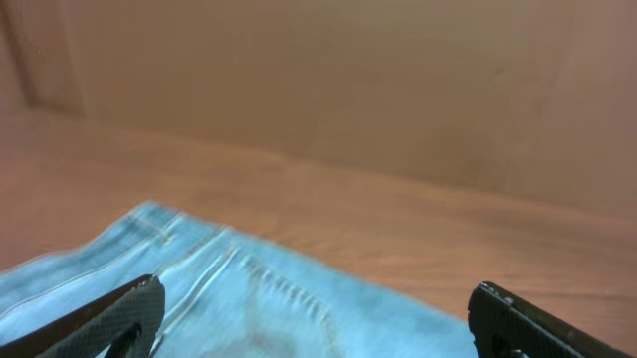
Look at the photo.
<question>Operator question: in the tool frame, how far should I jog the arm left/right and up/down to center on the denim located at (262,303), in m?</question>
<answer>Go 0.05 m left and 0.16 m down.</answer>
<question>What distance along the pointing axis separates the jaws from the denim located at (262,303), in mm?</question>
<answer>141 mm or so.</answer>
